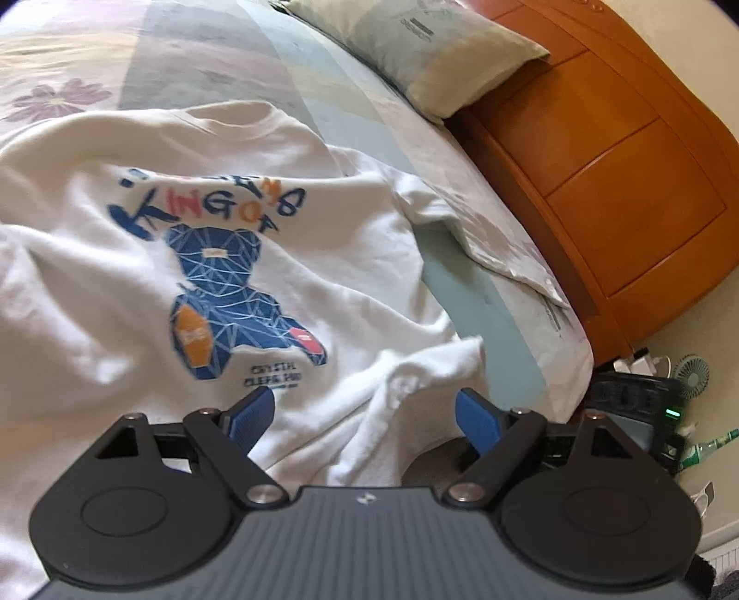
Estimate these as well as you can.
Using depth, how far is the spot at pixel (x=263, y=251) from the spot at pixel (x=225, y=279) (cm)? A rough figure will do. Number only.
4

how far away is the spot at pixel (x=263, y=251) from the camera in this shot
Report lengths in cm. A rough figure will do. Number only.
23

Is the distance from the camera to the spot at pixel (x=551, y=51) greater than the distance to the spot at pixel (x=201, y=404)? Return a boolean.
true

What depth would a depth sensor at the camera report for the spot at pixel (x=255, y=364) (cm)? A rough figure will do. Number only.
17

